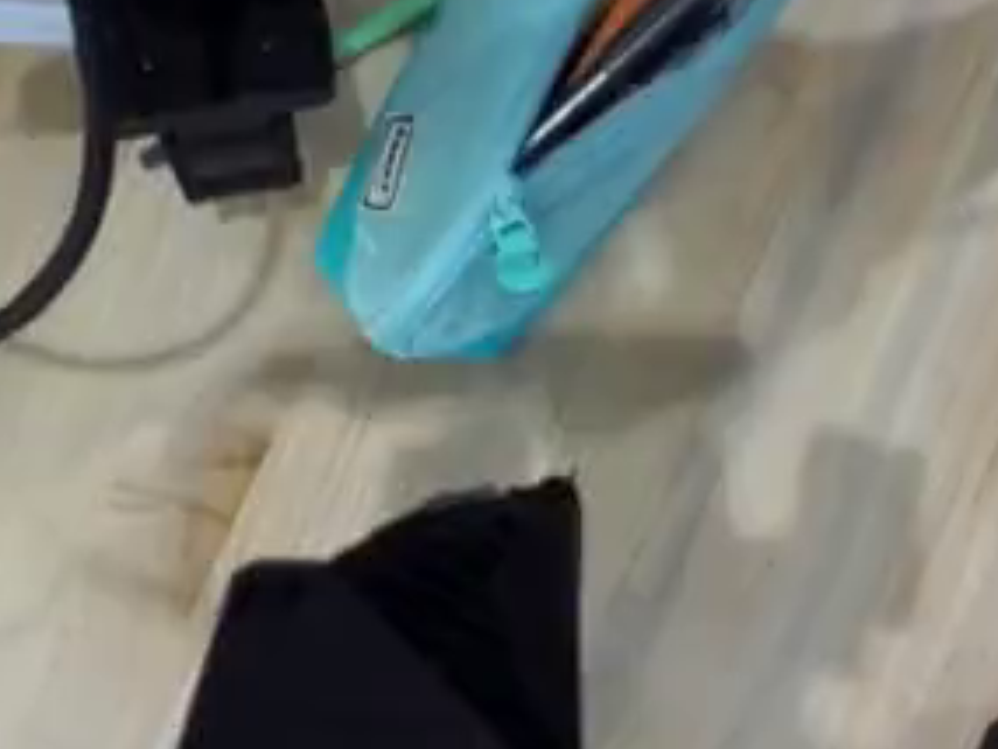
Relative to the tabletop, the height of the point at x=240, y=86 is 12.4cm.
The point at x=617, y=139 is 7.0cm above the tabletop.
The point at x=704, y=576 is 0.0cm above the tabletop.
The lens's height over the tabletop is 47.5cm.
